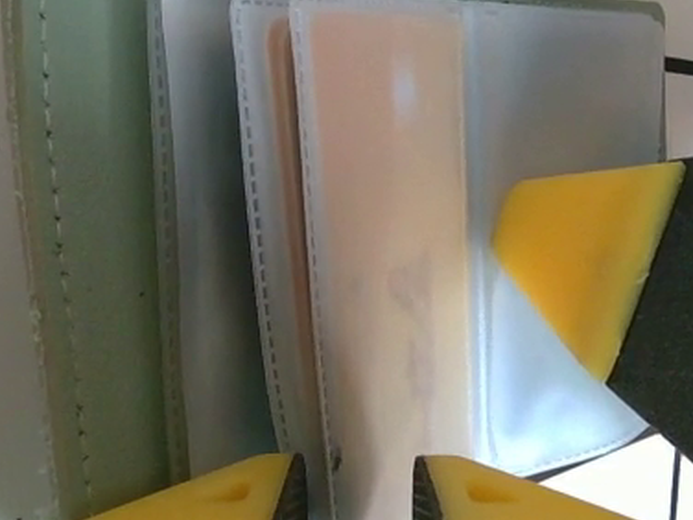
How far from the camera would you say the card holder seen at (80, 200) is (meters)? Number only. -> 0.091
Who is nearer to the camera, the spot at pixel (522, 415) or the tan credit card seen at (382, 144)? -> tan credit card seen at (382, 144)
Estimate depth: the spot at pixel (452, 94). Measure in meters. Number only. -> 0.129
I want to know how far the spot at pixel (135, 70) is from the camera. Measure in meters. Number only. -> 0.095
